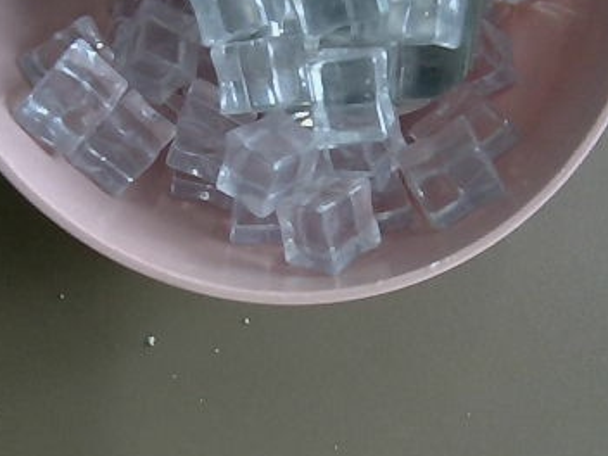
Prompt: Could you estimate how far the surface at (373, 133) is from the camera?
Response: The camera is 8.8 in from the surface at (373, 133).

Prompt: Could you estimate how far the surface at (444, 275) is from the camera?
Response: The camera is 12.5 in from the surface at (444, 275).

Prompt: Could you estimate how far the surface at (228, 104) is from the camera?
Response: The camera is 9.0 in from the surface at (228, 104).

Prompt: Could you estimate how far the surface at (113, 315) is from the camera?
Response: The camera is 12.1 in from the surface at (113, 315).

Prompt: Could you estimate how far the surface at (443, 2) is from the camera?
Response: The camera is 8.8 in from the surface at (443, 2).

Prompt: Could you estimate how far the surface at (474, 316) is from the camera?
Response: The camera is 12.6 in from the surface at (474, 316).

